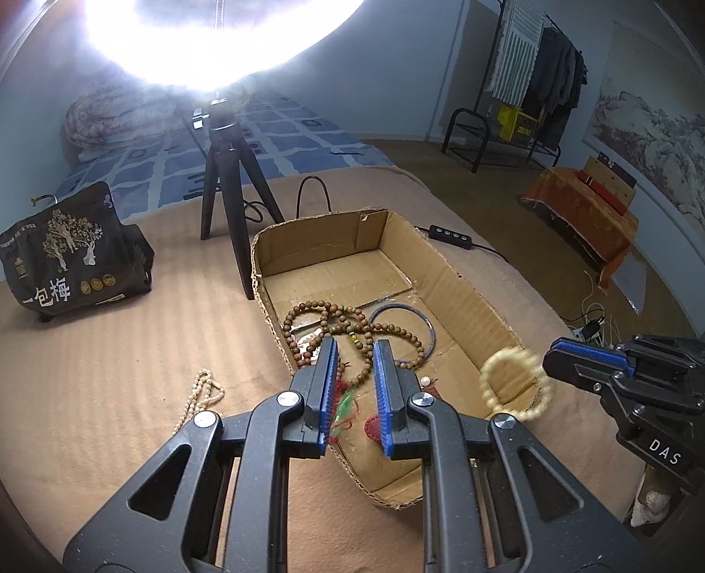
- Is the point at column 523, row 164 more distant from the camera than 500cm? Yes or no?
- no
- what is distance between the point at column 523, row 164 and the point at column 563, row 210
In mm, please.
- 1304mm
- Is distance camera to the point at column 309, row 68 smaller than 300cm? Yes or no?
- yes
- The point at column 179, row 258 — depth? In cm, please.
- 30.1cm
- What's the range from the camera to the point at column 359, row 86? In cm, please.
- 138.8cm
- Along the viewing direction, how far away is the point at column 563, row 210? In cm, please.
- 116.9cm
